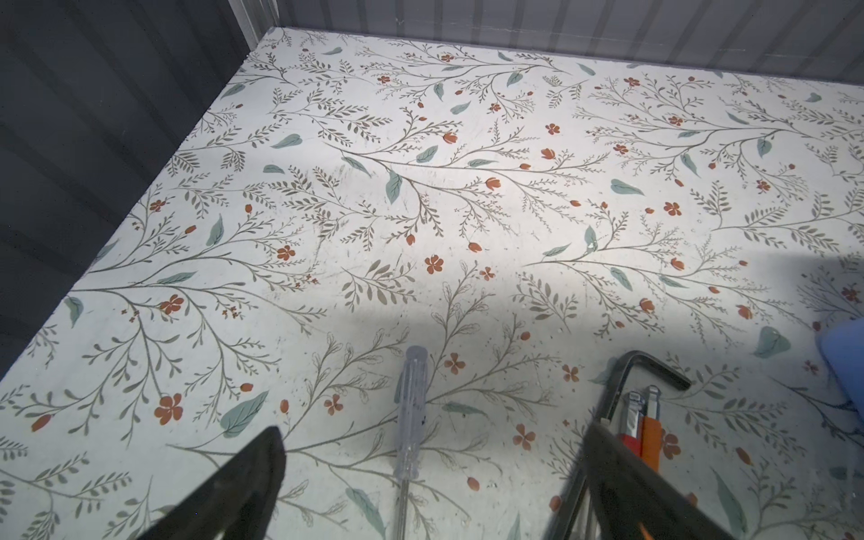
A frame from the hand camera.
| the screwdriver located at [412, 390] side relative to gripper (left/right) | left |
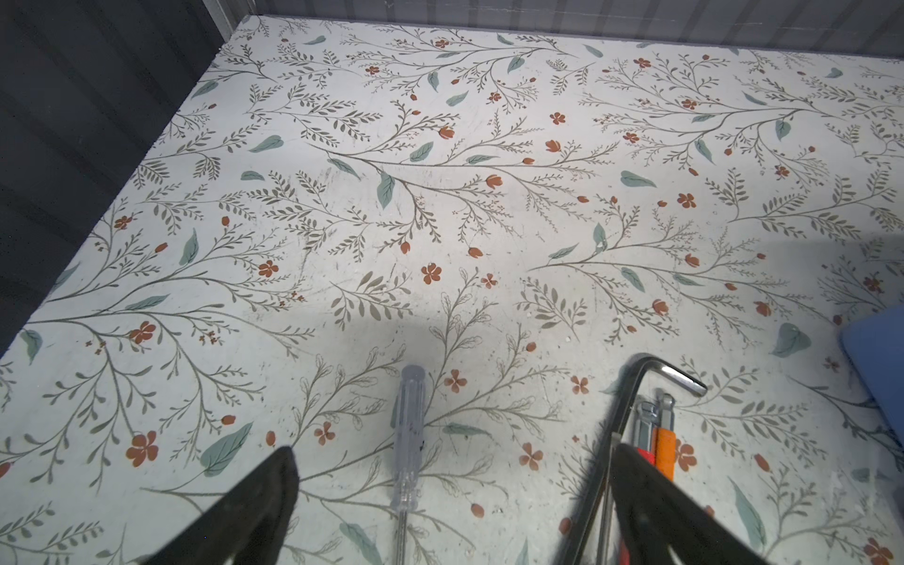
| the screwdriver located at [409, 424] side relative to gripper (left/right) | left |
